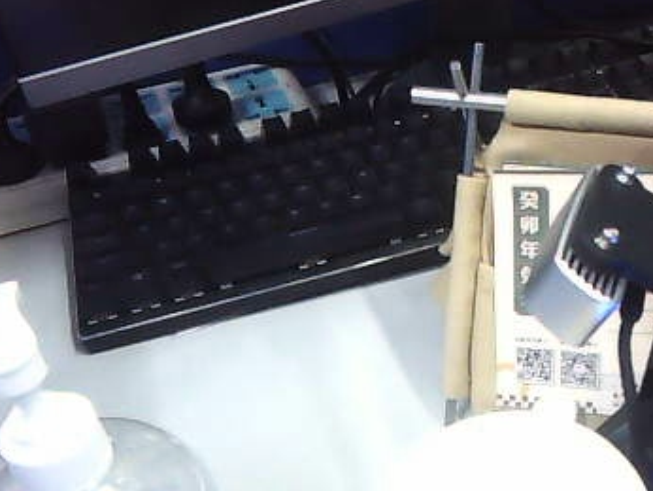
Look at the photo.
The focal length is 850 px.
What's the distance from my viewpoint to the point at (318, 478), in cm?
About 41.1cm
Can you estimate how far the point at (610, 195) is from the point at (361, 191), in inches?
About 11.0in
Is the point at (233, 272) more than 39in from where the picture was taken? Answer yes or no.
No
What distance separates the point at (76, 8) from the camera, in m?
About 0.430m
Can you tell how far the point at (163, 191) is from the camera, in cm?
About 54.9cm
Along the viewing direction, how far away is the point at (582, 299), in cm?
About 24.5cm
